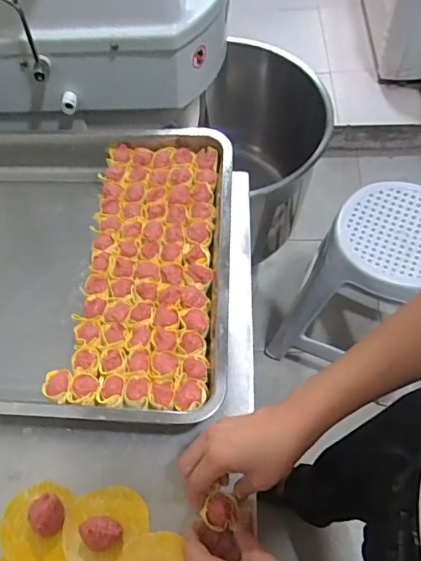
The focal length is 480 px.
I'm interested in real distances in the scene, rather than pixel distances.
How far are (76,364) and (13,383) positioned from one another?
0.082 metres

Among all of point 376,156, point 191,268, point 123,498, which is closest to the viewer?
point 123,498

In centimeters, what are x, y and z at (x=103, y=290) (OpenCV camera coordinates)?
(-12.5, 1.5, 54.2)

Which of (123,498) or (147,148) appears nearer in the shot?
(123,498)

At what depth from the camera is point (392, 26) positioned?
5.229ft

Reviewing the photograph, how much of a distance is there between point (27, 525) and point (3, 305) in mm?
274

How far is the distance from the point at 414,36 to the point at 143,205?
1378mm

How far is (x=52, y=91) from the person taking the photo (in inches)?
30.96

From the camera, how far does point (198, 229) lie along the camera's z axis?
0.588 metres

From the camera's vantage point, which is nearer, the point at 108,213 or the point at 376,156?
the point at 108,213

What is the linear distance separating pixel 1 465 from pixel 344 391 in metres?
0.348

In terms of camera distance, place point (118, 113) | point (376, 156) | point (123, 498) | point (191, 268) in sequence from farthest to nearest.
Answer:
point (376, 156) > point (118, 113) > point (191, 268) > point (123, 498)

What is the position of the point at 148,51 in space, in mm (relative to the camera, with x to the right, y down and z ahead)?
(-97, -326, 738)

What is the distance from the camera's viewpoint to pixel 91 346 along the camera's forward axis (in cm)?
50.7

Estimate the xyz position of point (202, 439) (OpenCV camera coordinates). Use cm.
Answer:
(-0.9, 14.5, 41.6)

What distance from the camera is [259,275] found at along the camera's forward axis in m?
1.493

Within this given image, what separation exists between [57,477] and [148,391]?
12.9 cm

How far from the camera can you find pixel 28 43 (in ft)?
2.359

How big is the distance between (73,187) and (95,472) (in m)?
0.391

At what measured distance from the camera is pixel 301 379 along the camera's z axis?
1326 mm

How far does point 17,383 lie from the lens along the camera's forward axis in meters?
0.502

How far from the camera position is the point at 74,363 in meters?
0.490

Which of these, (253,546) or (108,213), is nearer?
(253,546)
